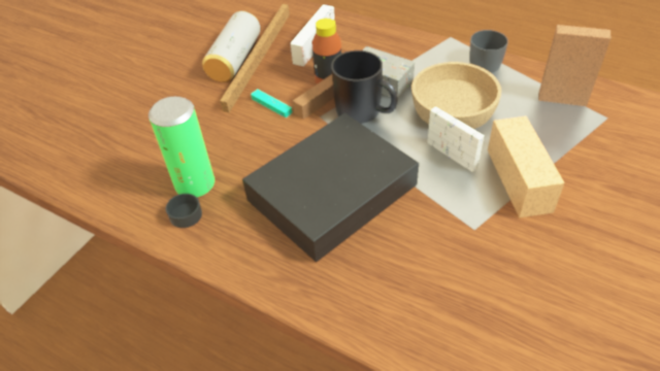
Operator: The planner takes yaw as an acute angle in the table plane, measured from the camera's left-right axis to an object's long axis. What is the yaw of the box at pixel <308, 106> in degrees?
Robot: Approx. 46°.
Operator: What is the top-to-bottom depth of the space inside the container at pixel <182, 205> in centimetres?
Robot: Approx. 1.8 cm.
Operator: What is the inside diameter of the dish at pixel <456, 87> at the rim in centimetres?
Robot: Approx. 11.8 cm.
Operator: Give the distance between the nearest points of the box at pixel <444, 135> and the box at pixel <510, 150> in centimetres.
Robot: Approx. 2.4 cm.
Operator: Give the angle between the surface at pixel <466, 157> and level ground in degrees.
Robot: Approx. 90°.
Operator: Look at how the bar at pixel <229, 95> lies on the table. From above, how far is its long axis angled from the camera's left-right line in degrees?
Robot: Approx. 74°.
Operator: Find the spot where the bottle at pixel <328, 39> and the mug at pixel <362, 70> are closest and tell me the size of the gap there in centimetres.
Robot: Approx. 3.1 cm.
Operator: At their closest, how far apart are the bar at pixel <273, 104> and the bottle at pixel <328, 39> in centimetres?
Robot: Approx. 7.4 cm.
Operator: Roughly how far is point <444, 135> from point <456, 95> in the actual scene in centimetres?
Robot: Approx. 12.5 cm.
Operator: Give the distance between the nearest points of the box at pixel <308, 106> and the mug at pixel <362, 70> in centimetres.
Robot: Approx. 1.0 cm.
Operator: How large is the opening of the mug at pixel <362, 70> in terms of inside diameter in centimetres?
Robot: Approx. 6.8 cm.
